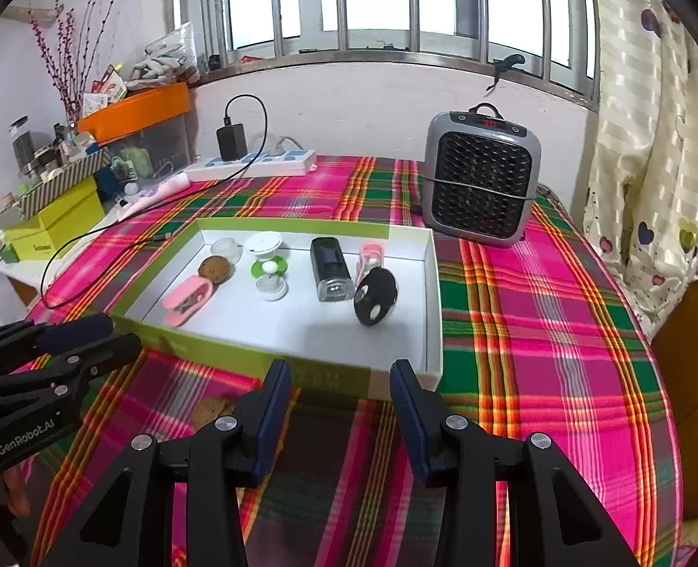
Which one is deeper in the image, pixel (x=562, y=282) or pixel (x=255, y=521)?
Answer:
pixel (x=562, y=282)
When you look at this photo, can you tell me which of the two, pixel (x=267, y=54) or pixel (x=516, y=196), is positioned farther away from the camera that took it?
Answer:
pixel (x=267, y=54)
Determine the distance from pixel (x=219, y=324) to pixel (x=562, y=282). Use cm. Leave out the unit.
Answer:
32.6
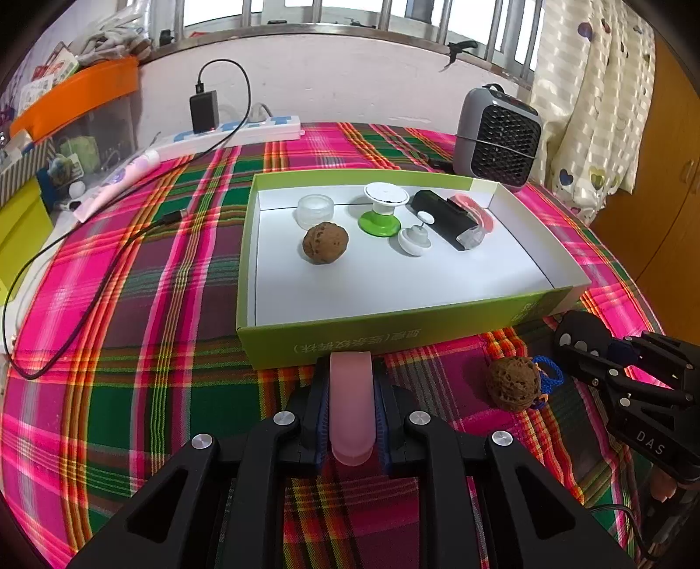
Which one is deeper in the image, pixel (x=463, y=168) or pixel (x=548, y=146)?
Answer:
pixel (x=548, y=146)
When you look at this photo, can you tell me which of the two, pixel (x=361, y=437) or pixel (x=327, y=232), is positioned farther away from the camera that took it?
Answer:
pixel (x=327, y=232)
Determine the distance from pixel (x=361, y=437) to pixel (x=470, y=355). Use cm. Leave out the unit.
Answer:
8.5
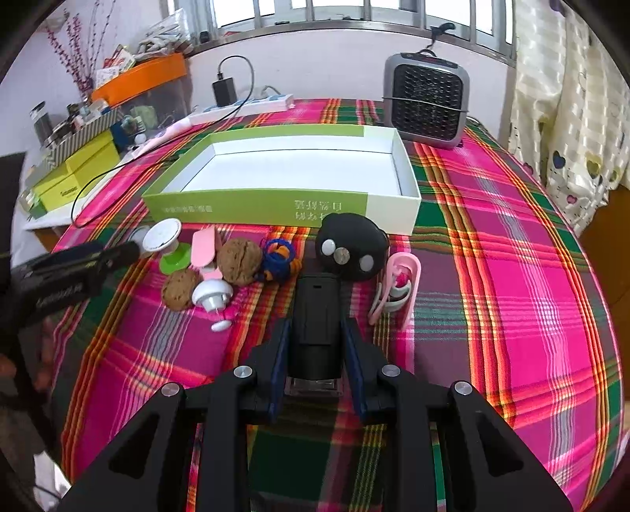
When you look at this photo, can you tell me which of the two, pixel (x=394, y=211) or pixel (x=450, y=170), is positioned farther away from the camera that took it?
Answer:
pixel (x=450, y=170)
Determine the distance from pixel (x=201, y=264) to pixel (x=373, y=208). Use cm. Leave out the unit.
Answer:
11.9
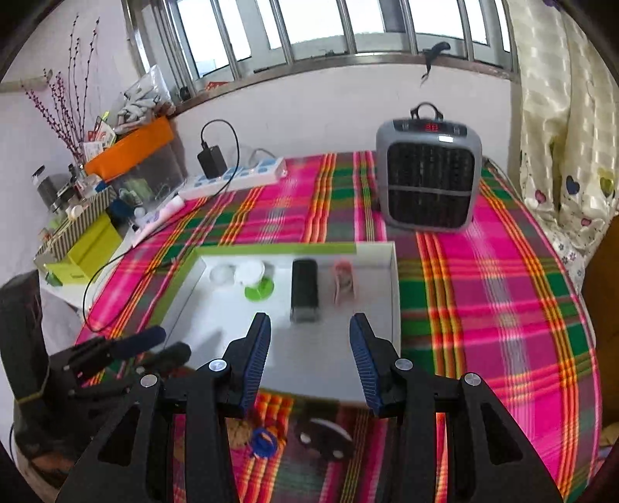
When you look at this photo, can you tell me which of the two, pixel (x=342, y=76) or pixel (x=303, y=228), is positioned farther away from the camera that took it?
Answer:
pixel (x=342, y=76)
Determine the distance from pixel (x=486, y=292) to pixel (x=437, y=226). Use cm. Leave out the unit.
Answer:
9.4
